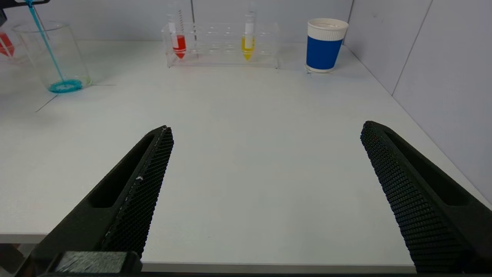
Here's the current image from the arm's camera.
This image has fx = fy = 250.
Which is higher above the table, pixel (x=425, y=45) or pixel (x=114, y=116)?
pixel (x=425, y=45)
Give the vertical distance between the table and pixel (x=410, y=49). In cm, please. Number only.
8.2
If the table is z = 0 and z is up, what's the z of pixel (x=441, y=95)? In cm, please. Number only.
5.5
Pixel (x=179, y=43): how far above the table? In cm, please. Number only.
4.5
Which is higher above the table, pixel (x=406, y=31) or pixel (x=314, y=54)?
pixel (x=406, y=31)
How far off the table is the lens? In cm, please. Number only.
21.1
